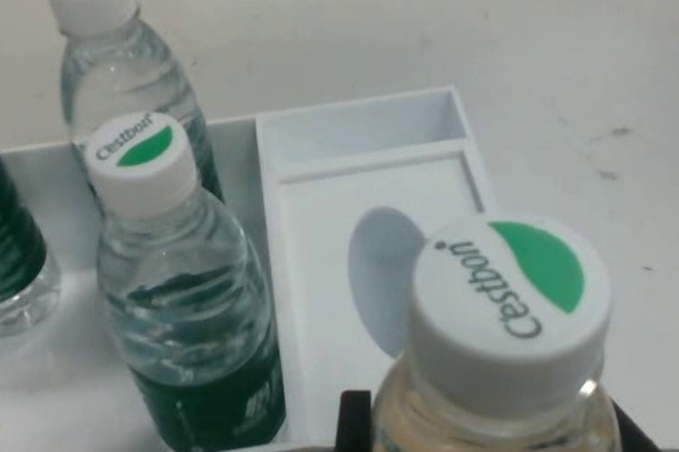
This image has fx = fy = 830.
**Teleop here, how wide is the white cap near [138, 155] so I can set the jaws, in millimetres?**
31 millimetres

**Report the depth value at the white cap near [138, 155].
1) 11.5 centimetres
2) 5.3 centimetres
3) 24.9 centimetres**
3

